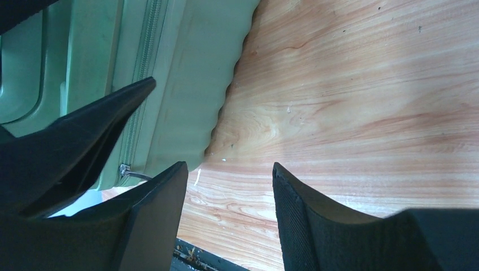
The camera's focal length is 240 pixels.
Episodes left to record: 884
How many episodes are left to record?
884 episodes
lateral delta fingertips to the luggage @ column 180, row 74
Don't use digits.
left by five centimetres
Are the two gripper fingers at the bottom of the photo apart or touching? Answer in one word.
Apart
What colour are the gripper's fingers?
Black
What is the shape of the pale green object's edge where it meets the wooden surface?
The edge is wavy, with a row of small bumps along it.
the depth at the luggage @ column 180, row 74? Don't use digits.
twenty-three centimetres
